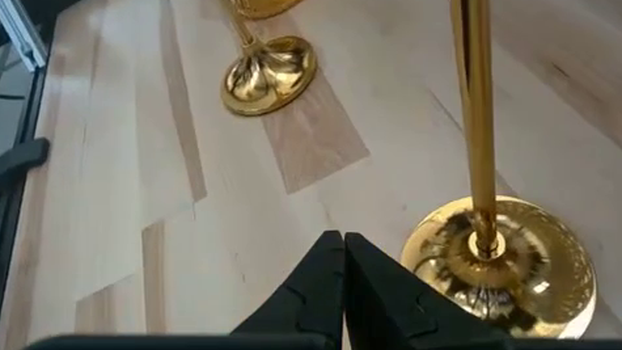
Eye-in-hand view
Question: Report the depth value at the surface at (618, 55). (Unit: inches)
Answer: Approximately 7.6 in.

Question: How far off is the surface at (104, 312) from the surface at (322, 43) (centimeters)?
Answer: That's roughly 20.2 cm.

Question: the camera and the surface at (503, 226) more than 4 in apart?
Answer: yes

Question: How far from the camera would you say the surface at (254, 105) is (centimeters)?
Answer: Estimated at 25.8 cm.

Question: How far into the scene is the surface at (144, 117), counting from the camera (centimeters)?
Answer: I'd estimate 30.3 cm.

